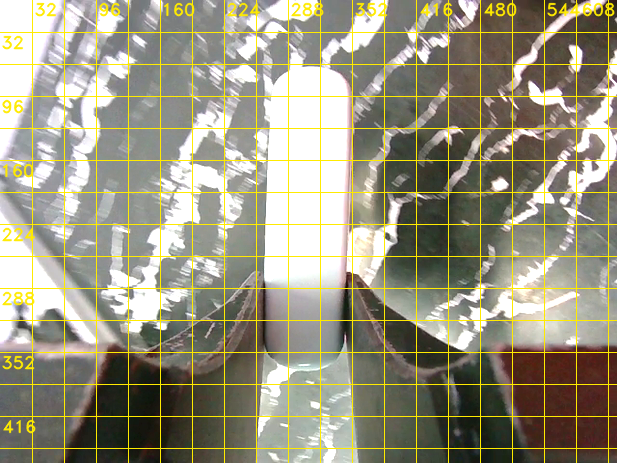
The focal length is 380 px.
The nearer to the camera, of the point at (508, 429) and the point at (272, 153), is the point at (508, 429).
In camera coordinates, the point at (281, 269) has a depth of 4.9 inches.
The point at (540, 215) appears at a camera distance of 7.5 inches.
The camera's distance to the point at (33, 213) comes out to 15.1 inches.
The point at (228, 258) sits 10.9 inches from the camera.
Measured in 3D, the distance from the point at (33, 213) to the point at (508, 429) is 18.3 inches.
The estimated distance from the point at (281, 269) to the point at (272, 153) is 1.5 inches.
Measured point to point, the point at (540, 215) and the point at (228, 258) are 7.8 inches apart.
